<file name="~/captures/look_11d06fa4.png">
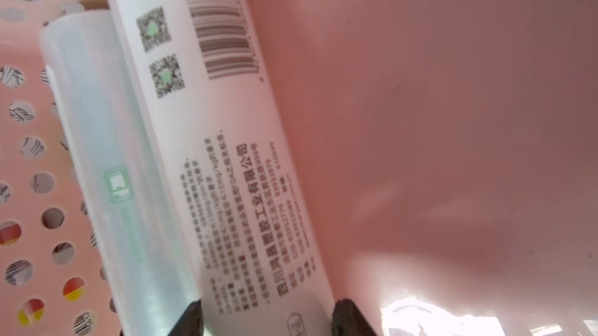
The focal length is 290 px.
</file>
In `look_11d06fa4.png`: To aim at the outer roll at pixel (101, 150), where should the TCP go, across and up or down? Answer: left: 6.6 cm and up: 3.9 cm
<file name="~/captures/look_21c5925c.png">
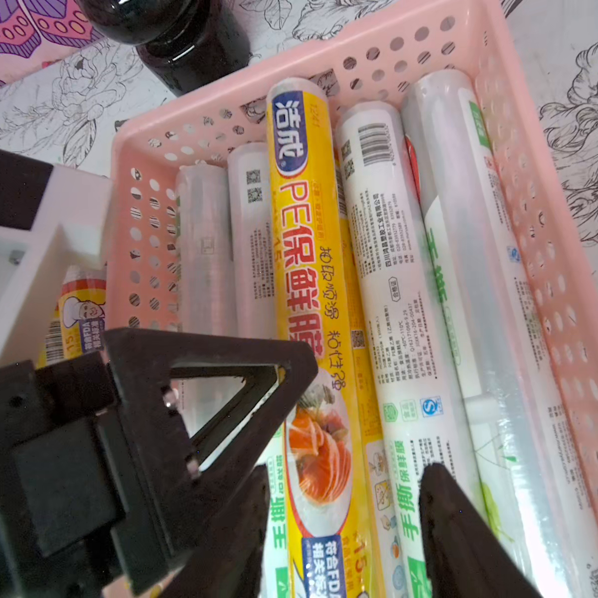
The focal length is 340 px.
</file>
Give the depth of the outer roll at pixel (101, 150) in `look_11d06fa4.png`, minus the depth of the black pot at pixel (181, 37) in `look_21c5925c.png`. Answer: -16.7 cm
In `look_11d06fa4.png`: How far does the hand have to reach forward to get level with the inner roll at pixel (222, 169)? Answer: 1.2 cm
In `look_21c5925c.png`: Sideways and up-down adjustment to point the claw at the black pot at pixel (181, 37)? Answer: left: 14.0 cm and up: 14.1 cm
